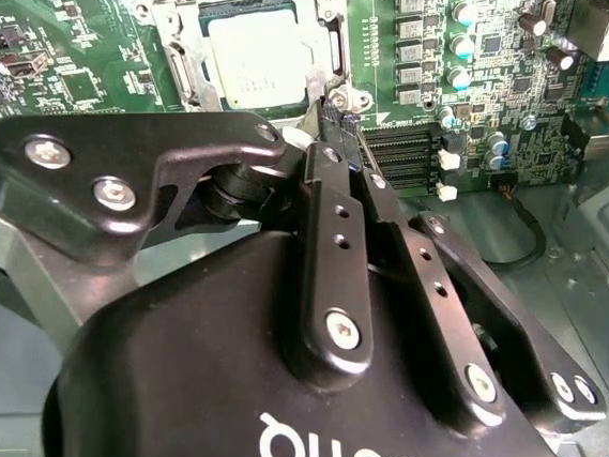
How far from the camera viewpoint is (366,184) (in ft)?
0.427

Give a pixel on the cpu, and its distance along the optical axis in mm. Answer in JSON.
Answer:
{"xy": [258, 59], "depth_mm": 189}

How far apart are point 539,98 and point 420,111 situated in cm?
5.8

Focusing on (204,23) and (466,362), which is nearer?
(466,362)

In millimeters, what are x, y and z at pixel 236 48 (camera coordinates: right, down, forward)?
(-30, -80, 186)

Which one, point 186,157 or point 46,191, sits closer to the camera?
point 46,191

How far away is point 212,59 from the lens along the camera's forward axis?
7.51 inches

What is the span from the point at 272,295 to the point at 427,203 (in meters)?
0.184

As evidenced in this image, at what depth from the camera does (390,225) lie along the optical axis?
111 mm

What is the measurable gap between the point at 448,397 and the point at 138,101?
0.656 ft

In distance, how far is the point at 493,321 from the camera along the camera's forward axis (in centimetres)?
10.8

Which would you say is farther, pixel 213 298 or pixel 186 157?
pixel 186 157

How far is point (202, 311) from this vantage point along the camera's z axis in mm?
68

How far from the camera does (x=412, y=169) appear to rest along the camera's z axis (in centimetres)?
23.0

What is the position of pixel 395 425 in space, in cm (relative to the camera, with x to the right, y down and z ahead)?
(1.5, 3.2, 6.8)

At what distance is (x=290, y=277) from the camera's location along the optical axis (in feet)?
0.274

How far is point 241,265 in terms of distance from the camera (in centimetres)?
8.0
